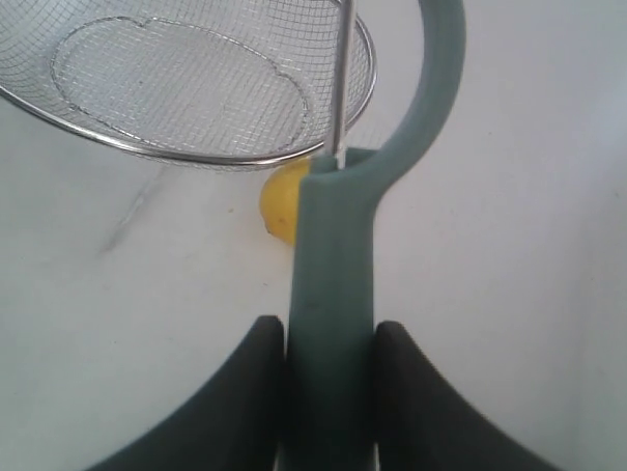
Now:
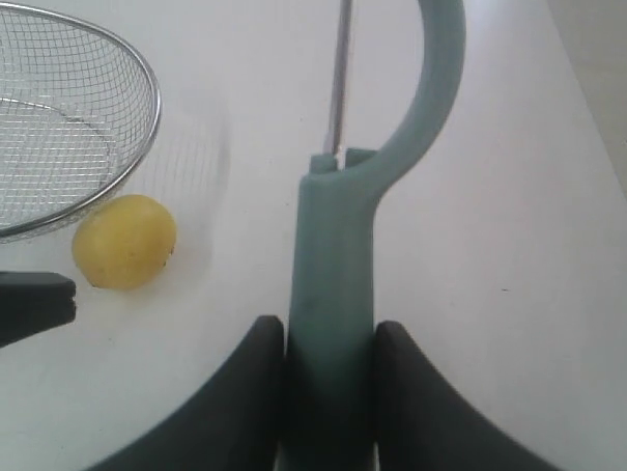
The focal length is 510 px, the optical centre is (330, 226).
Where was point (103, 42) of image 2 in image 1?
[335, 10]
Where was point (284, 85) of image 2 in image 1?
[485, 95]
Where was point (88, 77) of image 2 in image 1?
[309, 39]
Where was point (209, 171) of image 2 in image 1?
hidden
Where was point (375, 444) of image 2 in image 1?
on the gripper
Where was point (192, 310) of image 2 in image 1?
hidden
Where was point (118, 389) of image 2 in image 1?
hidden
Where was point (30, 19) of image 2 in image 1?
out of view
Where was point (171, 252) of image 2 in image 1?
hidden
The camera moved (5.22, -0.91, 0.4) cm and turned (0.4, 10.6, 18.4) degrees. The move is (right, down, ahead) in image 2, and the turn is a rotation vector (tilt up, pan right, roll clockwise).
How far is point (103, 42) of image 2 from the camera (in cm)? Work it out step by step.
In image 1: (335, 10)
Lens distortion: small
Without the rotation = (335, 10) rotated by (-0.4, -10.6, -18.4) degrees = (171, 33)
Parallax in x = 171 - 103 = 68 px
Pixels from centre = 171 - 330 = -159 px
Depth = (focal length * move right - pixels from centre * move ahead) / parallax = (510 * 5.22 - (-159) * 0.4) / 68 = (2662.2 - (-63.6)) / 68 = 2725.8 / 68 = 40.1 cm
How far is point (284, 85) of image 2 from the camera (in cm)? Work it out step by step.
In image 1: (485, 95)
Lens distortion: small
Without the rotation = (485, 95) rotated by (-0.4, -10.6, -18.4) degrees = (341, 76)
Parallax in x = 341 - 284 = 57 px
Pixels from centre = 341 - 330 = 11 px
Depth = (focal length * move right - pixels from centre * move ahead) / parallax = (510 * 5.22 - 11 * 0.4) / 57 = (2662.2 - 4.4) / 57 = 2657.8 / 57 = 46.6 cm
